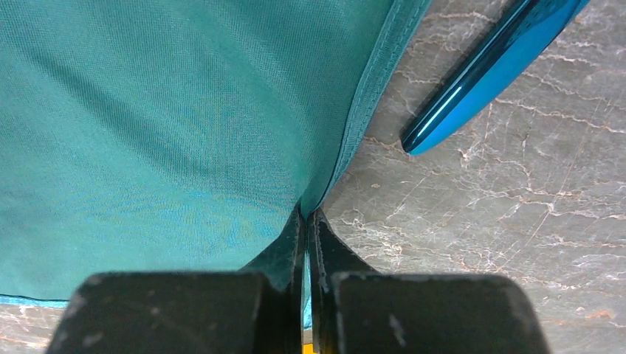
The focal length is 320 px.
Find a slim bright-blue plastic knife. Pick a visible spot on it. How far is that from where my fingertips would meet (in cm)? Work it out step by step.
Where the fingertips would meet: pixel (307, 214), depth: about 15.0 cm
Slim bright-blue plastic knife: pixel (533, 21), depth: about 9.3 cm
Forward = object depth - fingertip depth = 9.3 - 15.0 = -5.7 cm
Right of the fingertips: about 6.7 cm
Down from the fingertips: about -6.3 cm
Total distance = sqrt(forward^2 + right^2 + down^2) = sqrt((-5.7)^2 + 6.7^2 + (-6.3)^2) = 10.8 cm
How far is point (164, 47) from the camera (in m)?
0.101
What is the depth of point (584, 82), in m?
0.110
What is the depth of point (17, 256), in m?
0.171
